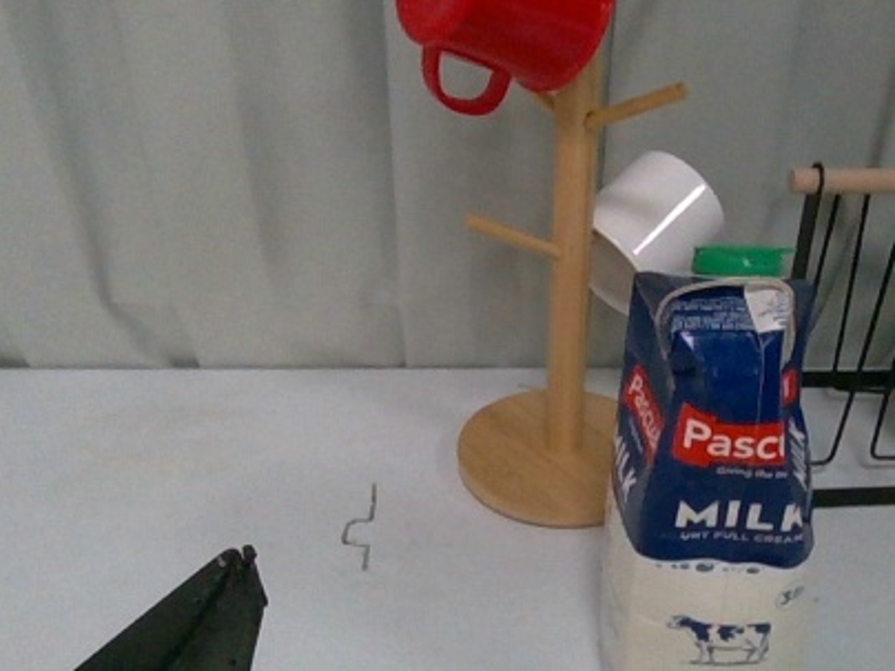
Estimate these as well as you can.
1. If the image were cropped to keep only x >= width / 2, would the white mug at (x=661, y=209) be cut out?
No.
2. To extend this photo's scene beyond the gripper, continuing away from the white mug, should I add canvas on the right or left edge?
Left.
